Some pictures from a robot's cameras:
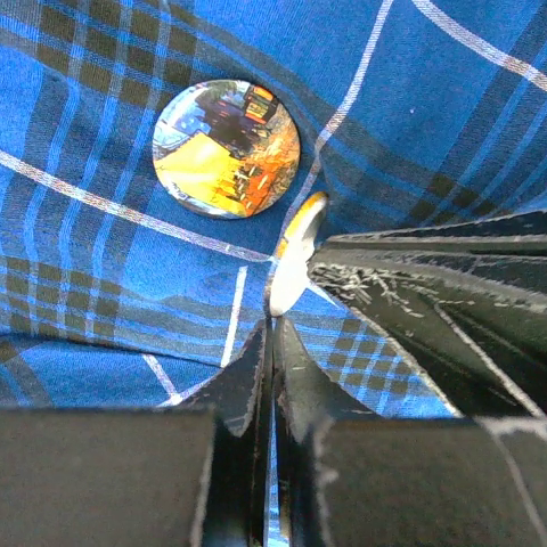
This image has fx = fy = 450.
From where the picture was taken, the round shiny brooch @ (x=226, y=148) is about 0.131 m away.
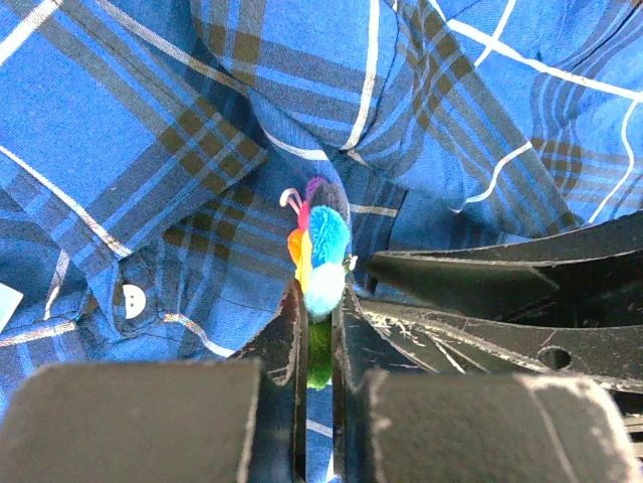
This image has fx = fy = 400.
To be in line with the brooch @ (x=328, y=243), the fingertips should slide 0.002 m right.
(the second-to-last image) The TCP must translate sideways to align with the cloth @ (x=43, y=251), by 0.073 m left.
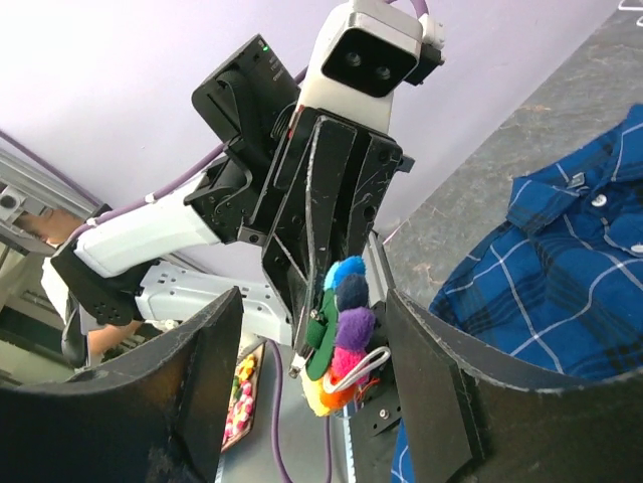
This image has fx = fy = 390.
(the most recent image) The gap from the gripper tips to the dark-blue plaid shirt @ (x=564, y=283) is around 0.297 m.
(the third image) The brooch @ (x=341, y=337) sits 0.022 m from the gripper's fingertips.
